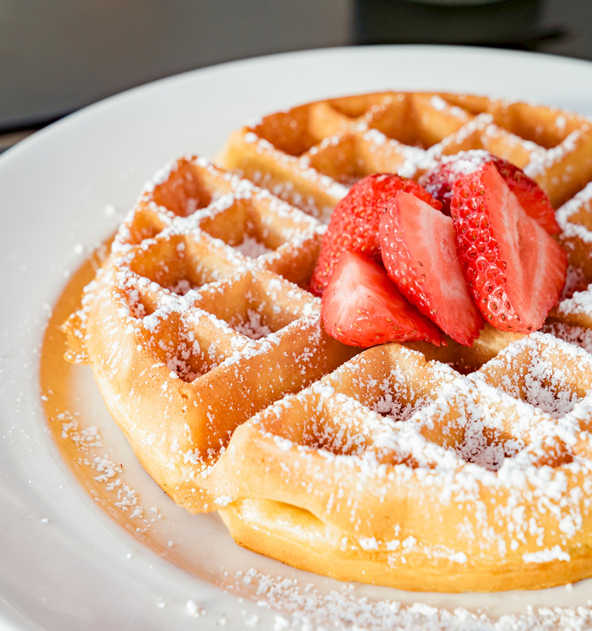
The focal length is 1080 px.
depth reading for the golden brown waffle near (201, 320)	26.2 cm
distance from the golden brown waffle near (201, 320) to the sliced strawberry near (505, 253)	7.4 cm
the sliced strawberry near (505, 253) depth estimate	25.0 cm
